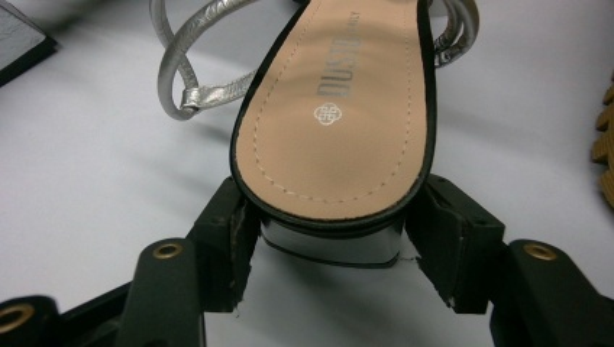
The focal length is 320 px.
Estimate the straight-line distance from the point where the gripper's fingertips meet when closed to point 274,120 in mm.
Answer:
39

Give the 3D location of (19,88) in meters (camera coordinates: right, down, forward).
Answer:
(-0.157, -0.047, 0.171)

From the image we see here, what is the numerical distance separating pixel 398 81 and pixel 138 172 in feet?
0.383

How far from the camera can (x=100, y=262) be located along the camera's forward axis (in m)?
0.121

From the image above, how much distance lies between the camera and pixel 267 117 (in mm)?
87

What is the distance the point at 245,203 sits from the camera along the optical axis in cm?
8.1

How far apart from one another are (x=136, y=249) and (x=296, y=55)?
0.095 m

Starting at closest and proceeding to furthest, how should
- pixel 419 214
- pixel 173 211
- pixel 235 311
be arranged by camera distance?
pixel 419 214 → pixel 235 311 → pixel 173 211

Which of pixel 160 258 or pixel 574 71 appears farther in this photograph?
pixel 574 71

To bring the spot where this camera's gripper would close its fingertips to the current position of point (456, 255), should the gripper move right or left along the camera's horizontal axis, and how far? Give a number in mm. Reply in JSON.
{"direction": "right", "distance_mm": 24}

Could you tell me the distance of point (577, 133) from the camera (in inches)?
5.40

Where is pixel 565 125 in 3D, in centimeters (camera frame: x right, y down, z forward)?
(11.6, -2.2, 14.0)

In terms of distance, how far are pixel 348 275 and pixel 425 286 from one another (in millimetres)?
27

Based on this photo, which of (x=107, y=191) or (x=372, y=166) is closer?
(x=372, y=166)

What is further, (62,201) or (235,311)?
(62,201)

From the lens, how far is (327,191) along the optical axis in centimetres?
7.2

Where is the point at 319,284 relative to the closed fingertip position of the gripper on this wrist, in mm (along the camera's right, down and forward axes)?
(-4, 31, 0)

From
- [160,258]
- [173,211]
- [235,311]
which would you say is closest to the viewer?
[160,258]

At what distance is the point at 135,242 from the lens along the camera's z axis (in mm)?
125

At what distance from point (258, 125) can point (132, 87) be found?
0.118 metres

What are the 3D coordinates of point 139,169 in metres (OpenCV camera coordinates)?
(-0.075, -0.002, 0.141)

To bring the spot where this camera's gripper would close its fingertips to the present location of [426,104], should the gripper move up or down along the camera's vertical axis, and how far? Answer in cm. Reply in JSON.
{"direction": "up", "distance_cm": 2.7}

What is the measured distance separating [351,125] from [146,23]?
0.176 metres

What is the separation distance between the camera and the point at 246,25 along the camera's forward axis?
185mm

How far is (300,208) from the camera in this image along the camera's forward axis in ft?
0.233

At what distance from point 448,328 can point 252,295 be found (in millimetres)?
67

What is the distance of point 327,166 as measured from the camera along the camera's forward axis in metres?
0.075
